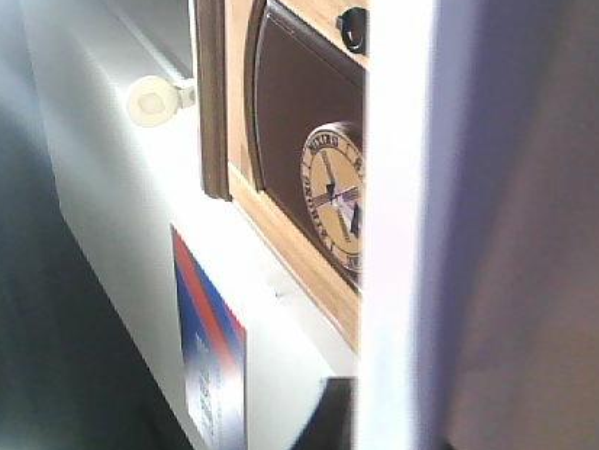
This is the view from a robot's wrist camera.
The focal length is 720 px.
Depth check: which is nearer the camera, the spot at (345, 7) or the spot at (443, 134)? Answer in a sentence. The spot at (443, 134) is in front.
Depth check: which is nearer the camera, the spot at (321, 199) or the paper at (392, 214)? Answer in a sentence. The paper at (392, 214) is in front.
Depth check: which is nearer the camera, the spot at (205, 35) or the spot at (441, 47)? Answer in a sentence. The spot at (441, 47) is in front.
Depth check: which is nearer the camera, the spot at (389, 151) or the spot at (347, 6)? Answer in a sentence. The spot at (389, 151) is in front.
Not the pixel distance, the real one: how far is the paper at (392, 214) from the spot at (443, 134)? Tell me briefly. 2.4 centimeters or so.
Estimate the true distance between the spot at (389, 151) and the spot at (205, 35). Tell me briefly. ~92.6 centimeters
